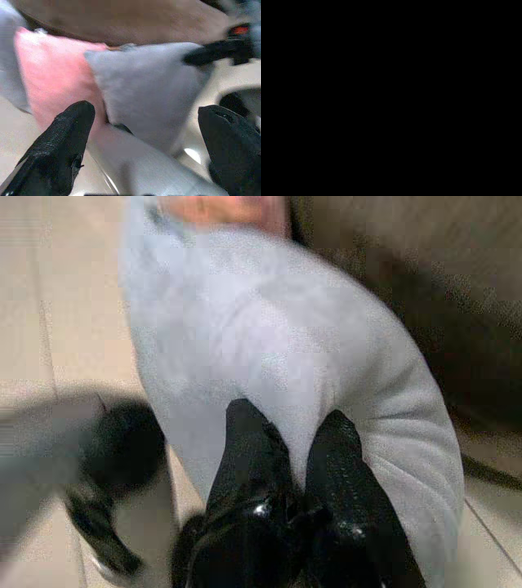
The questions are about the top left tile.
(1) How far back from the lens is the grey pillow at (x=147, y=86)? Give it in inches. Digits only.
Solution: 14.4
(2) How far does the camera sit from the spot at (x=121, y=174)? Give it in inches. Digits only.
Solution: 7.5
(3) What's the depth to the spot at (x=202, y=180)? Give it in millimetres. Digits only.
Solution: 161
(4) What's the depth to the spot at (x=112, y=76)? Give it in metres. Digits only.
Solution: 0.354
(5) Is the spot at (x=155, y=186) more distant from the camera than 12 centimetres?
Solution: yep
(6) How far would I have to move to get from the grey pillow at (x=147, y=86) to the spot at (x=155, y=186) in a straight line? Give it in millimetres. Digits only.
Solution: 236
